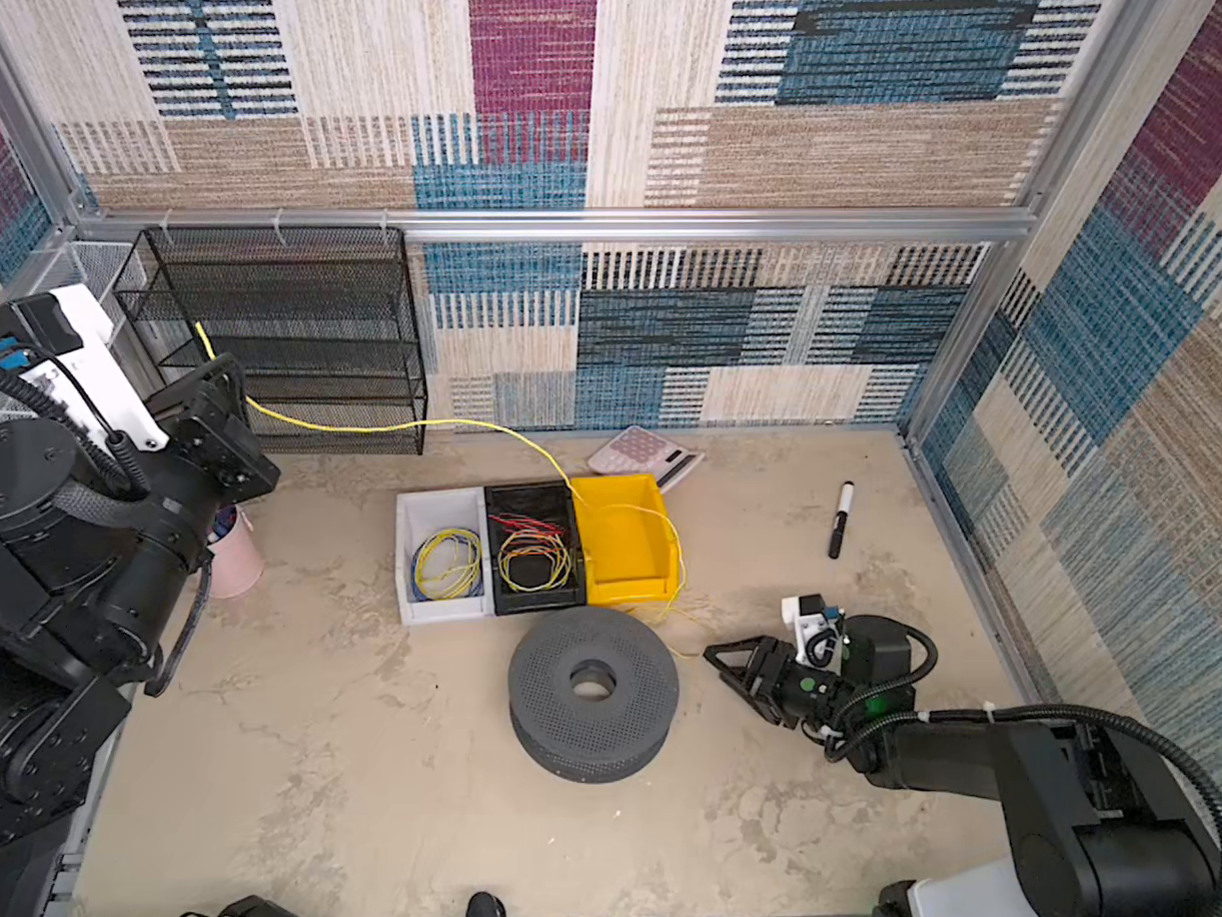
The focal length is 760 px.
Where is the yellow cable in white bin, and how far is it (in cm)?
(448, 567), 101.0 cm
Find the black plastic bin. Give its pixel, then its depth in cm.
(532, 530), 101.1 cm
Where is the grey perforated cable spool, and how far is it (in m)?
(623, 730), 0.849 m
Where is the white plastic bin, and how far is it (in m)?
(442, 557), 1.057 m
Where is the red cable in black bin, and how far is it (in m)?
(532, 527), 1.008 m
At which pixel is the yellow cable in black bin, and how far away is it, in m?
(560, 561), 1.033 m
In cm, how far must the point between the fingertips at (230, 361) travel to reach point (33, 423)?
18.3
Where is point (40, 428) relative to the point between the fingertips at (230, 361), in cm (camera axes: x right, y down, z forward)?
-1.1, 6.2, -17.5
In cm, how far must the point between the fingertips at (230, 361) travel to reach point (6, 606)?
23.1
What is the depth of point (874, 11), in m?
0.81
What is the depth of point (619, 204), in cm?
98.3
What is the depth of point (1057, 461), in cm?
95.8
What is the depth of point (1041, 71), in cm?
87.0
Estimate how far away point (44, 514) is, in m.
0.29
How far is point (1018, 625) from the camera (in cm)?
103.7
